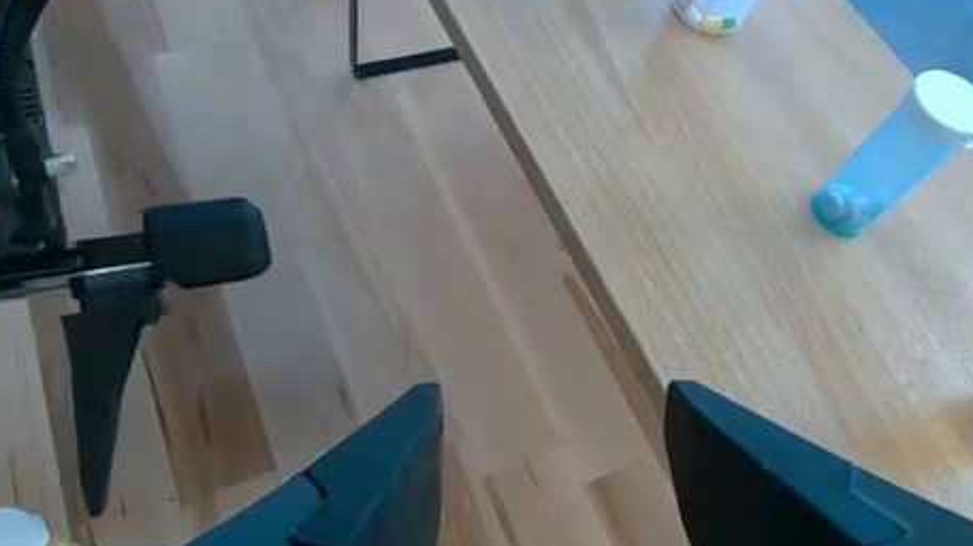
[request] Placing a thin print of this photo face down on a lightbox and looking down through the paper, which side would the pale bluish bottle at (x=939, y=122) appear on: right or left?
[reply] Left.
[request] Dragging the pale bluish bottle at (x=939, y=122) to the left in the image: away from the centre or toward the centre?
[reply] Toward the centre.
